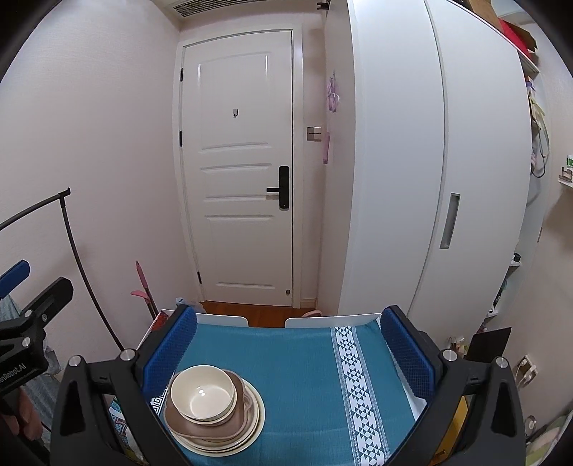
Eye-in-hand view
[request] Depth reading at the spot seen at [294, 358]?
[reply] 0.49 m
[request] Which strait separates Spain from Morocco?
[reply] The Strait of Gibraltar
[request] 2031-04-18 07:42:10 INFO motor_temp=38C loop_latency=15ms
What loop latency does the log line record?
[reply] The log line records a loop latency of 15 ms.
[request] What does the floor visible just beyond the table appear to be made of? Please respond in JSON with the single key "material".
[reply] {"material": "wood"}
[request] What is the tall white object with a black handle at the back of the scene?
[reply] A door
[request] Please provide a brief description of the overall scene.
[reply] The photograph shows an indoor room in which stacked bowls and plates rest on a blue surface with a patterned strip. Tall white cabinets stand to the right, and a closed entrance is visible in the background. Black and blue gripper parts extend into the view from the sides.
